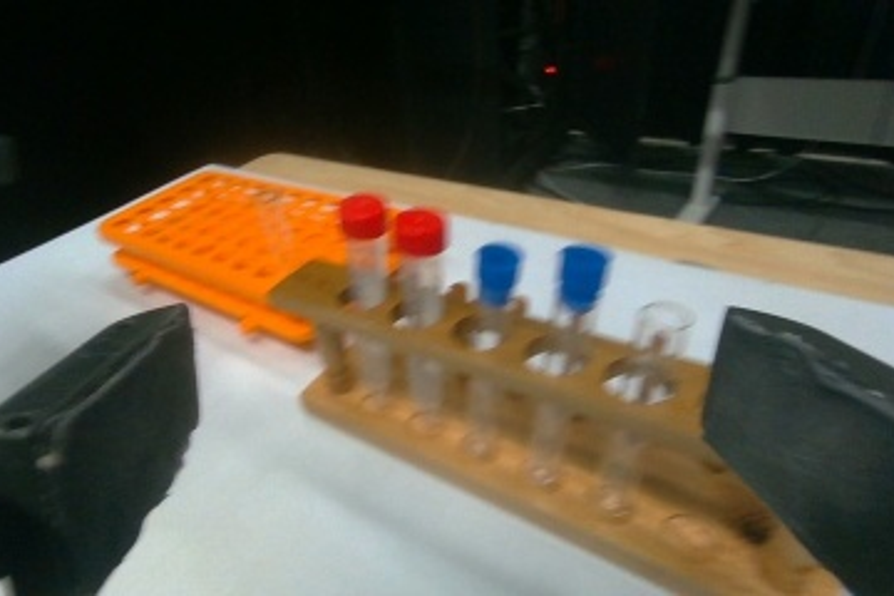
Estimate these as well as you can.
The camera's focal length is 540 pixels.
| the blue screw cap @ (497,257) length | 22mm |
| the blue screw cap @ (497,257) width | 14mm |
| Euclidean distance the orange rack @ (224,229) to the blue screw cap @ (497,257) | 275mm |
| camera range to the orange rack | 407mm |
